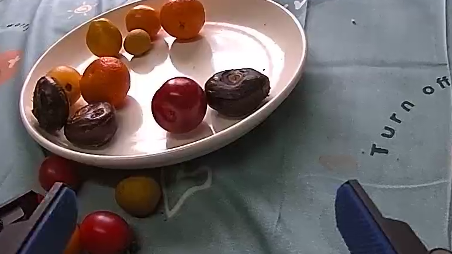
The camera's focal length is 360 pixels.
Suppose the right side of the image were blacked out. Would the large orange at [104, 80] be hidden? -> no
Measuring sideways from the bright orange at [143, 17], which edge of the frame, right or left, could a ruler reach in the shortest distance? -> left
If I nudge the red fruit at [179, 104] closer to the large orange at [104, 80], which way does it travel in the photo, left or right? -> left
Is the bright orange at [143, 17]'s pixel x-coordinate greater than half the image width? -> no
